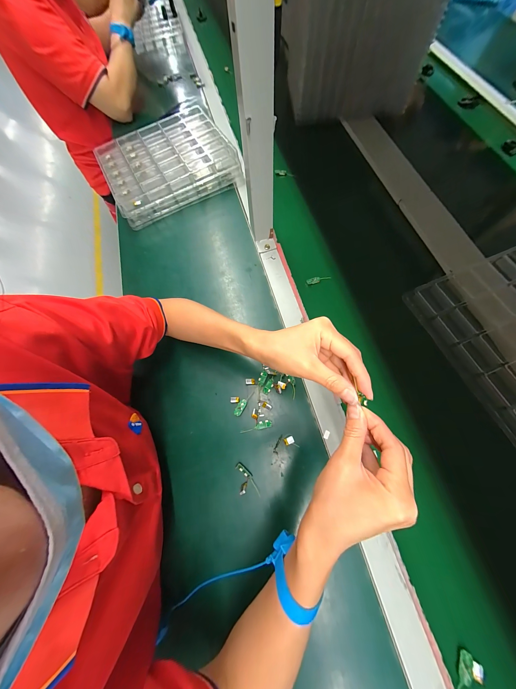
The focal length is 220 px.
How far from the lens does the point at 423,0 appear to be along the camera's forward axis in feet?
1.49

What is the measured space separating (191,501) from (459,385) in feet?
1.72

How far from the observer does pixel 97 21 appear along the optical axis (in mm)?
737

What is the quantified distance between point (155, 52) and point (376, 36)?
2.513 feet

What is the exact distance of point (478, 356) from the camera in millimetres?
371

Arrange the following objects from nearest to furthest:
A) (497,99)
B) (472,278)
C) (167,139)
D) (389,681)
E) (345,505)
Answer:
1. (345,505)
2. (389,681)
3. (472,278)
4. (167,139)
5. (497,99)

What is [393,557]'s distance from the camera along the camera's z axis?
0.30 m

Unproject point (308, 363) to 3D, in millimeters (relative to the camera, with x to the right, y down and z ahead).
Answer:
(50, 19, 224)

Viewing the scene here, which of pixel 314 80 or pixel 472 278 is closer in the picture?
pixel 472 278

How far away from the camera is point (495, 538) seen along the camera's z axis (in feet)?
1.83

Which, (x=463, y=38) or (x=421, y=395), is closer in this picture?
(x=421, y=395)

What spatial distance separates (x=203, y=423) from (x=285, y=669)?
0.860 ft

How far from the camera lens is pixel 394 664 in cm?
26.9

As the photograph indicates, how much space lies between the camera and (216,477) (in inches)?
13.57

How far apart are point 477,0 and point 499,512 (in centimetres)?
159.8

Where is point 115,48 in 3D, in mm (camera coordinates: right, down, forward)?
(-379, -788, 598)

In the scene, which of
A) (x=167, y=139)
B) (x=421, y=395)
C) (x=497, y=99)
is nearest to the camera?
(x=421, y=395)

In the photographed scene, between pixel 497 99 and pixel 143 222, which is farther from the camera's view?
pixel 497 99

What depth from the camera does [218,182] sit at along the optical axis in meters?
0.53

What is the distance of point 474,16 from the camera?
2.569 ft

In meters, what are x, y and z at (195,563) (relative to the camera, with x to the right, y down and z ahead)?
(-0.085, 0.295, 0.303)

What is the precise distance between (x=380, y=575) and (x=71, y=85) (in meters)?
1.21

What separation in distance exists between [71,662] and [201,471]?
200 millimetres
